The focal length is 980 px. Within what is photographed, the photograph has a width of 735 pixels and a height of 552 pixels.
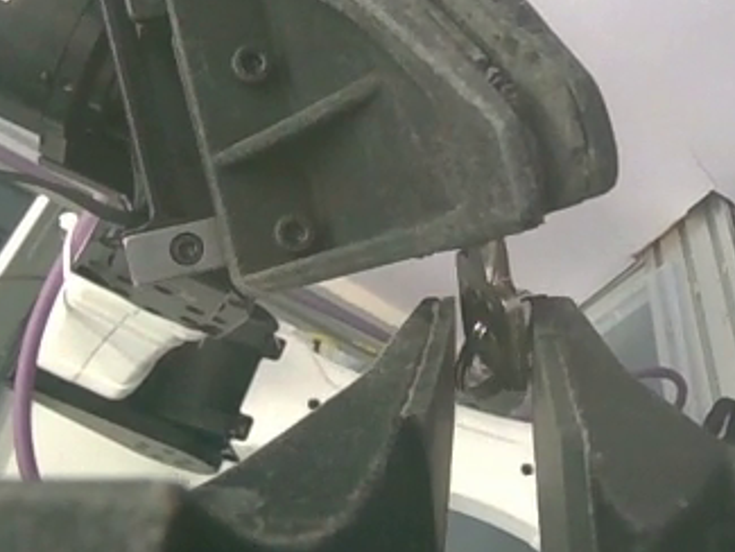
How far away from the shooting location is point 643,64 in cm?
70.1

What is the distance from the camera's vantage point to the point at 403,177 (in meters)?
0.131

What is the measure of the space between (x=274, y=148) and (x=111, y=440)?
16.11 inches

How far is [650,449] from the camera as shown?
83 millimetres

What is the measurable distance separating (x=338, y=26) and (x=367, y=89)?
0.015 metres

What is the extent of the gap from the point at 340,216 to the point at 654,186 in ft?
2.230

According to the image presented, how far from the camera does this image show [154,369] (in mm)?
524

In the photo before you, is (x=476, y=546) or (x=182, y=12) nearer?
(x=182, y=12)

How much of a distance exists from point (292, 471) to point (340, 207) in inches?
2.95

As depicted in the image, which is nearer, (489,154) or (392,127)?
(489,154)

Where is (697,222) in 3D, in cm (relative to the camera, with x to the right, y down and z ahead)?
(27.8, -4.4, 79.7)

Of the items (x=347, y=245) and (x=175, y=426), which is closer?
(x=347, y=245)

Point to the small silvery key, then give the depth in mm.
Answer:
(485, 290), 132 mm

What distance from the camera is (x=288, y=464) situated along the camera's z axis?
8.5cm

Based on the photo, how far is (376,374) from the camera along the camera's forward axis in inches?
4.27

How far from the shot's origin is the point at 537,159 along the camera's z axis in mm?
106

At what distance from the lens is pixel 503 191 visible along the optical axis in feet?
0.353

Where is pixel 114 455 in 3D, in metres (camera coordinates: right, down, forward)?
(-0.129, 0.092, 0.544)
